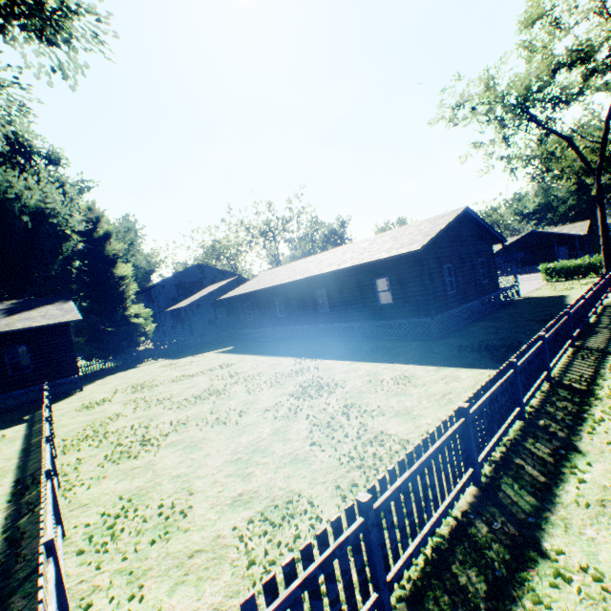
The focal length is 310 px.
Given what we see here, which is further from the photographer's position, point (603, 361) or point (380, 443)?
point (603, 361)

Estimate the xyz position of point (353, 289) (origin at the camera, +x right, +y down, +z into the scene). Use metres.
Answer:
(2.96, -0.97, 18.77)

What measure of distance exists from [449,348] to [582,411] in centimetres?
682

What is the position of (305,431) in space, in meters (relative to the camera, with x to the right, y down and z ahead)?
(0.01, 3.21, 7.75)

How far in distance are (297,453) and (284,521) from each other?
1.98 metres

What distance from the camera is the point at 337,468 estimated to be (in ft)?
19.5

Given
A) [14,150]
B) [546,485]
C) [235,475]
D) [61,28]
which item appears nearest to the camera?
[546,485]

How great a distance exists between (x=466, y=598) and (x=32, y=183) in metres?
40.4

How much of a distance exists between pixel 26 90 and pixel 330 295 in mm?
20793

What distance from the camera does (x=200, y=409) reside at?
11211 mm

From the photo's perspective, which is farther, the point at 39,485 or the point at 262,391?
the point at 262,391

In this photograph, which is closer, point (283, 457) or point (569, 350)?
point (283, 457)

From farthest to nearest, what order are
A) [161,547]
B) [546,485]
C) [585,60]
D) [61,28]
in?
[585,60], [61,28], [161,547], [546,485]

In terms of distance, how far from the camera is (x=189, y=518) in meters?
5.27

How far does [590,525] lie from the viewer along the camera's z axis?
3.75 metres

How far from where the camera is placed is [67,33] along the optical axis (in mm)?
17406

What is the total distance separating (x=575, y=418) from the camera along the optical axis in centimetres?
610

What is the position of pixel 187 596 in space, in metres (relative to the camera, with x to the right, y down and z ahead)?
(-1.48, 3.64, 3.82)

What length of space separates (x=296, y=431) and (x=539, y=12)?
2916cm

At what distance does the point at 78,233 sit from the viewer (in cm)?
2769

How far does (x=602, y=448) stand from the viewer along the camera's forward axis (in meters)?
5.09

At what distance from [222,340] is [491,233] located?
2520cm

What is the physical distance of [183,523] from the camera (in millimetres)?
5176
